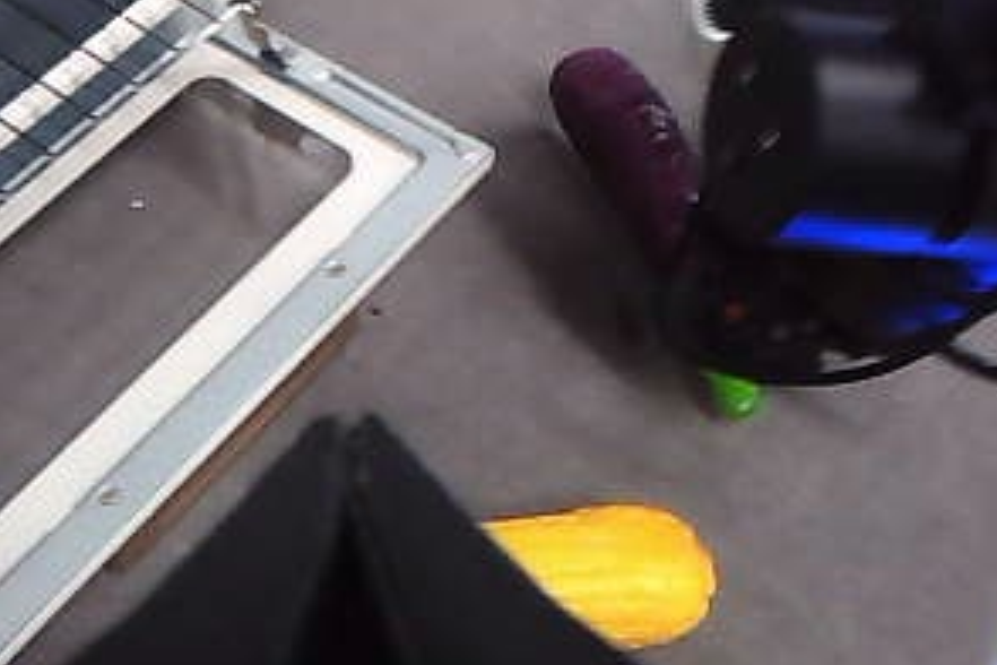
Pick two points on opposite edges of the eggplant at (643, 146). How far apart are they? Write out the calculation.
Physical size ≈ 3.9 cm
Edge pixels: (596, 178), (677, 123)
Size in the image = √((677 - 596)² + (178 - 123)²) = 98 px
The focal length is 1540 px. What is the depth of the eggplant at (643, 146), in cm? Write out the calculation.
Distance from the camera = focal length · physical size / size in the image = 1540 · 3.9 / 98 = 61.3 cm
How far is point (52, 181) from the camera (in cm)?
62.1
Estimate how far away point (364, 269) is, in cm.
57.3
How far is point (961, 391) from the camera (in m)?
0.585
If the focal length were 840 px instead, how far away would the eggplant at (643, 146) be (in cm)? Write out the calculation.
Distance from the camera = focal length · physical size / size in the image = 840 · 3.9 / 98 = 33.4 cm
